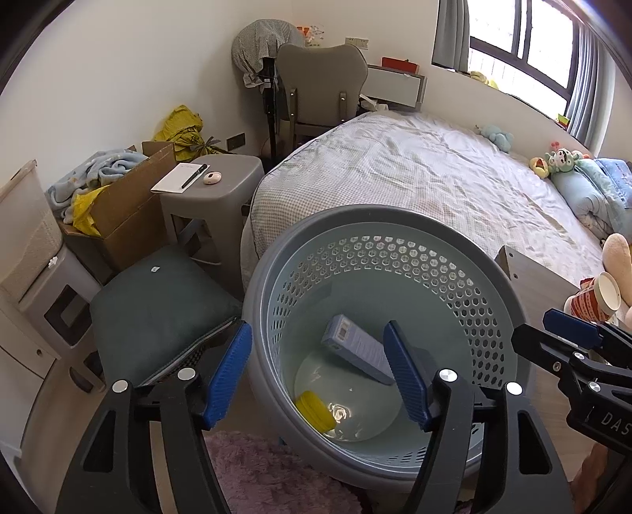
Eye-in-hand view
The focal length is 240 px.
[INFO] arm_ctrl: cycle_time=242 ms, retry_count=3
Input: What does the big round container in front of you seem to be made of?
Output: It seems to be made of grey plastic.
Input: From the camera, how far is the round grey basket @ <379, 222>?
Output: about 26.2 centimetres
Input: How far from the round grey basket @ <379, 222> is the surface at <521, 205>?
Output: about 71.9 centimetres
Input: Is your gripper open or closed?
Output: The gripper on the left is open, with its blue-padded fingers spread wide apart.
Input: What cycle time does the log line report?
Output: 242 ms
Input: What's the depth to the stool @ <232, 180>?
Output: about 62.8 centimetres
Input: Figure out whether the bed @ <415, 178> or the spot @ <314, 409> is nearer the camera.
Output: the spot @ <314, 409>
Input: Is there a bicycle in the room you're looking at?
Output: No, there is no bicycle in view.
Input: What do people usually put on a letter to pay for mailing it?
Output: A postage stamp
